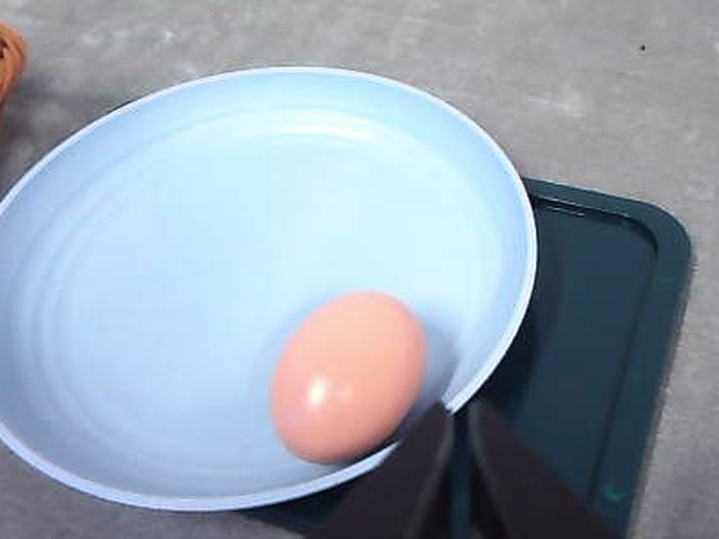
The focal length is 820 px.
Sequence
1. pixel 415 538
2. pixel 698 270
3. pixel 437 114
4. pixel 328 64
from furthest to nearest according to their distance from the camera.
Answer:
pixel 328 64, pixel 437 114, pixel 698 270, pixel 415 538

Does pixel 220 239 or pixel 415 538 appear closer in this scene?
pixel 415 538

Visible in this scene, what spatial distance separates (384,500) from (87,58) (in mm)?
394

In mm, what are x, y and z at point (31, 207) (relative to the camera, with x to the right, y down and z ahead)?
(-121, -24, 322)

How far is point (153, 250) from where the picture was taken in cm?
33.1

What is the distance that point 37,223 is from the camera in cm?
32.2

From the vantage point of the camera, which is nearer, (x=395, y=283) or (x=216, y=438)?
(x=216, y=438)

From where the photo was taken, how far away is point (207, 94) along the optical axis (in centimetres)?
35.4

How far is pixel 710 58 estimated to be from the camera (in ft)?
1.240

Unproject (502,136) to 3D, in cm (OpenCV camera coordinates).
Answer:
(6.4, -6.0, 36.2)

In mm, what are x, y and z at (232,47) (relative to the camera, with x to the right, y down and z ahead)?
(-65, -114, 428)

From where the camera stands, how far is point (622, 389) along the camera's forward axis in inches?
10.51

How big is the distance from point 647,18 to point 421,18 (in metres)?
0.118

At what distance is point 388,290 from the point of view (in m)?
0.307

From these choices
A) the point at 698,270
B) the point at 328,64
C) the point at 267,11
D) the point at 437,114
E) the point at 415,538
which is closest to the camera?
the point at 415,538

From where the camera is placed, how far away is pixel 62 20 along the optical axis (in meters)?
0.461

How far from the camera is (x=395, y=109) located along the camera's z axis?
1.120ft

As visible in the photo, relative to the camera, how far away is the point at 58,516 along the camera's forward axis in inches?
10.84

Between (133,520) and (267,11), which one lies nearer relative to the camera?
(133,520)

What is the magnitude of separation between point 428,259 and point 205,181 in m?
0.103

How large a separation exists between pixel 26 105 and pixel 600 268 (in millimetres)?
286

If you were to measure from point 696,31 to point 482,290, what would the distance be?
204mm

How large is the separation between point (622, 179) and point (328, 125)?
0.128m
